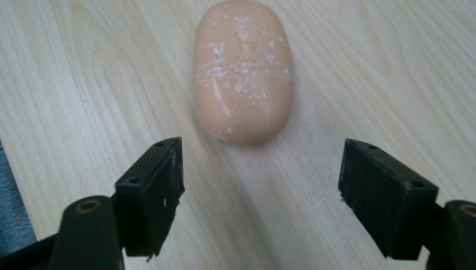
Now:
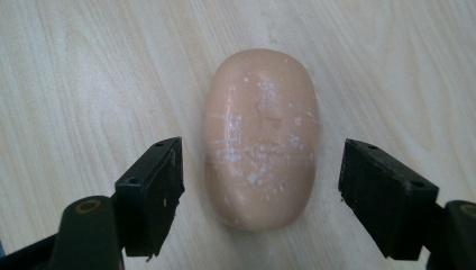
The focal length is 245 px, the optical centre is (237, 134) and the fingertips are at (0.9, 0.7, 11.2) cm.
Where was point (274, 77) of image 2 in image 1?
[248, 12]
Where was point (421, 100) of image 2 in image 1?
[376, 38]
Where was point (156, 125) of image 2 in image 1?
[153, 72]
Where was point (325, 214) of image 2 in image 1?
[308, 134]
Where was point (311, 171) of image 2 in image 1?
[288, 83]
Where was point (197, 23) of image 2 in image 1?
out of view
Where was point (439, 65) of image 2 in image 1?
[386, 11]
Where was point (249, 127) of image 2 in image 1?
[231, 50]
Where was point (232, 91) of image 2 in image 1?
[215, 26]
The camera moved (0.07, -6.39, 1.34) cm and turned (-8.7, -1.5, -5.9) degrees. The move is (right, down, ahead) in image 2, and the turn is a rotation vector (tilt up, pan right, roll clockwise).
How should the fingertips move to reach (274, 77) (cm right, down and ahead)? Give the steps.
Same point in image 1: (248, 12)
Lens distortion: small
Without the rotation = (248, 12) rotated by (8.7, 1.5, 5.9) degrees = (272, -37)
Parallax in y = -37 - 77 = -114 px
Pixels from centre = -37 - 134 = -171 px
Depth = (focal length * move down - pixels from centre * move ahead) / parallax = (245 * (-6.39) - (-171) * 1.34) / (-114) = (-1565.55 - (-229.14)) / (-114) = -1336.41 / (-114) = 11.7 cm
Right of the camera = (x - centre x) * depth / focal length = (274 - 237) * 11.7 / 245 = 1.8 cm
Down from the camera = (y - centre y) * depth / focal length = (77 - 134) * 11.7 / 245 = -2.7 cm
Offset = (right, down, depth) - fingertips = (1.8, -2.7, 11.7) - (0.9, 0.7, 11.2) = (0.9, -3.4, 0.5) cm
Is that point where the fingertips would close? no
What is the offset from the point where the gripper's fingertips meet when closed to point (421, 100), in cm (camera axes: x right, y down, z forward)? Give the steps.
Same point in image 1: (376, 38)
Lens distortion: small
Without the rotation = (376, 38) rotated by (8.7, 1.5, 5.9) degrees = (407, 7)
Parallax in y = 7 - 100 = -93 px
Pixels from centre = 7 - 134 = -127 px
Depth = (focal length * move down - pixels from centre * move ahead) / parallax = (245 * (-6.39) - (-127) * 1.34) / (-93) = (-1565.55 - (-170.18)) / (-93) = -1395.37 / (-93) = 15.0 cm
Right of the camera ~ 11.4 cm
Down from the camera ~ -2.1 cm
Offset = (right, down, depth) - fingertips = (11.4, -2.1, 15.0) - (0.9, 0.7, 11.2) = (10.5, -2.8, 3.8) cm
Is that point where the fingertips would close? no
